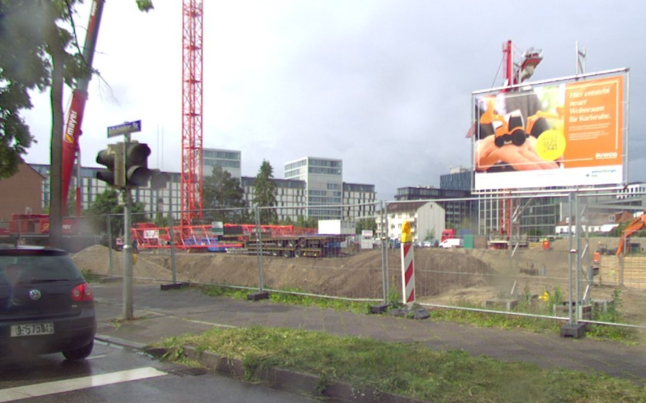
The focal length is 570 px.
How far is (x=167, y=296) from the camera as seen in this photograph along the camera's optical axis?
45.2ft

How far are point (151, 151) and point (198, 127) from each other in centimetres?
7256

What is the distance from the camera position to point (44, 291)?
5.96 m

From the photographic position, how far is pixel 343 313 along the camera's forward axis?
409 inches

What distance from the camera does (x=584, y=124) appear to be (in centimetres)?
1046

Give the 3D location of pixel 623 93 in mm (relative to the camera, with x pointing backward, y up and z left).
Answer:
(-9929, 1872, -5341)

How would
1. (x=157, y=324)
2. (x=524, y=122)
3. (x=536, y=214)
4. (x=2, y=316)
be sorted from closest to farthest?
(x=2, y=316) → (x=536, y=214) → (x=157, y=324) → (x=524, y=122)

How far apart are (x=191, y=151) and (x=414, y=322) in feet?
245

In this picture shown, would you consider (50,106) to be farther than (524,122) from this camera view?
Yes

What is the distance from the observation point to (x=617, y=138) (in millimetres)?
10064

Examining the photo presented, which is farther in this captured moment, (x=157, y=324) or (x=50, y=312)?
(x=157, y=324)

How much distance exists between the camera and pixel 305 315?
10.0m

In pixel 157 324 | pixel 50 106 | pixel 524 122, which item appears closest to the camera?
pixel 157 324

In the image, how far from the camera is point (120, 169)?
1037 centimetres

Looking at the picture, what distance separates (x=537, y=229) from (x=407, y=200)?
7.83ft

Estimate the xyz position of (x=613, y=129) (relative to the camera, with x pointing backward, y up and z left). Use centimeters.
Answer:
(-1014, 128, -527)

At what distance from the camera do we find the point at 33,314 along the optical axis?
588 cm

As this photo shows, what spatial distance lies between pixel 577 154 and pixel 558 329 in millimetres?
3828

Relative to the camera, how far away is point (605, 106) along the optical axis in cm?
1024

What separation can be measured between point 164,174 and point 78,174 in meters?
57.9

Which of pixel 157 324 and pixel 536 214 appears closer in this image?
pixel 536 214

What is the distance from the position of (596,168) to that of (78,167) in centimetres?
6195

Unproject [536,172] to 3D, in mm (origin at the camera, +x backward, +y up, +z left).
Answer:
(-11015, 558, -4187)
